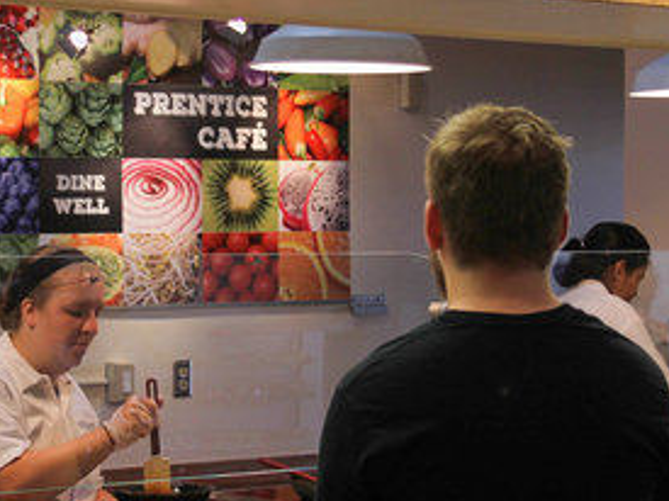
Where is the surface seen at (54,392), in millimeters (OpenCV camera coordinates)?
(-434, 221, 2697)

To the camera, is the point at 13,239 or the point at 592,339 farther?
the point at 13,239

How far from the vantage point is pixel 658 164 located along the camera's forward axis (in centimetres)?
573

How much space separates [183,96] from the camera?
231 inches

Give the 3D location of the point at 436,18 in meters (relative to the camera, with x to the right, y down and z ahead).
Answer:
(0.17, -0.38, 2.90)

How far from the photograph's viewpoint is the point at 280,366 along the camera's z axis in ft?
9.09

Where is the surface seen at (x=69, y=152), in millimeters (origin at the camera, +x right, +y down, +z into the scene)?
(-850, -316, 5596)

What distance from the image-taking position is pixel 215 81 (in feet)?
19.6

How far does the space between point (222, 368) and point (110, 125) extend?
10.2ft

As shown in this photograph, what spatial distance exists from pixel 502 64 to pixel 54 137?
2019 millimetres

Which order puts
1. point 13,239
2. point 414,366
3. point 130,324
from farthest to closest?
1. point 13,239
2. point 130,324
3. point 414,366

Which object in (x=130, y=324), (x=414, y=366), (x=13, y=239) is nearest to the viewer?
(x=414, y=366)

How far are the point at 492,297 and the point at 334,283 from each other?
2.65 feet

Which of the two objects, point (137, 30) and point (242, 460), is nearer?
point (242, 460)

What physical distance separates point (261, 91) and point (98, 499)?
3402 mm

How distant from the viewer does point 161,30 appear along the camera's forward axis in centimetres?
583

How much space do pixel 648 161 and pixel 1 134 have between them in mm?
2103

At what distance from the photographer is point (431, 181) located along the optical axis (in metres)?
1.71

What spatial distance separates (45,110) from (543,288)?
404cm

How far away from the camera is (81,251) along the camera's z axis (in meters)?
2.65

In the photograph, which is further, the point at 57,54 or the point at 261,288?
the point at 57,54

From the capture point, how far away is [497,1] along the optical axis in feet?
8.81

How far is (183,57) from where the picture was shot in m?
5.89
